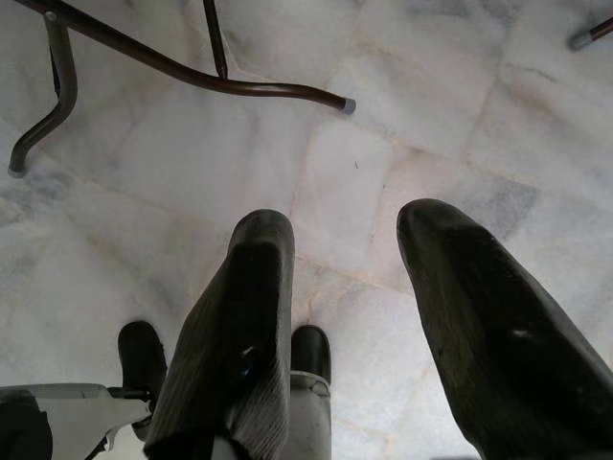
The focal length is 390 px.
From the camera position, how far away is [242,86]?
573 millimetres

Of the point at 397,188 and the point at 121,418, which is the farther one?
the point at 397,188

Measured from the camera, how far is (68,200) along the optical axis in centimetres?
70.4

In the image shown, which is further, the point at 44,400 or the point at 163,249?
the point at 163,249

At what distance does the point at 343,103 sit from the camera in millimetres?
666

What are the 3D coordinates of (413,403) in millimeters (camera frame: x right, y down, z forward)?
(173, 287, 630)

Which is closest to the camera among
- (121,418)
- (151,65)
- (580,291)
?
(121,418)

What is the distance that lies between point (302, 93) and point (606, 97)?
21.31 inches

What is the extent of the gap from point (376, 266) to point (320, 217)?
0.130 meters

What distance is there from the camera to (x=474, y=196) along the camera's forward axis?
2.202 ft

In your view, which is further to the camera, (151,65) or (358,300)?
(358,300)

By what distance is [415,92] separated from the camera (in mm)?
697

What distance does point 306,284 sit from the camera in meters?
0.664

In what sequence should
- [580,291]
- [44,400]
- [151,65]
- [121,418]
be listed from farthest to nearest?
[580,291]
[151,65]
[121,418]
[44,400]

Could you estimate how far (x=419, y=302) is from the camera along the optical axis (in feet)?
0.305

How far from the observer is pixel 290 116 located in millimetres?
702

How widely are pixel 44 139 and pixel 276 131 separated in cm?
44.1

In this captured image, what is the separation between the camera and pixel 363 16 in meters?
0.721

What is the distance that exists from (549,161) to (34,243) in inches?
36.74

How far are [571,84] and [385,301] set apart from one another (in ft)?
1.676

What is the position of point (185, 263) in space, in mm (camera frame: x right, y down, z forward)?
(-214, 61, 677)

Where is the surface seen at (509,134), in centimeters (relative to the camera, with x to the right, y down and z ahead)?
(35.8, -16.6, 68.1)

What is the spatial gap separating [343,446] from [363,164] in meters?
0.474
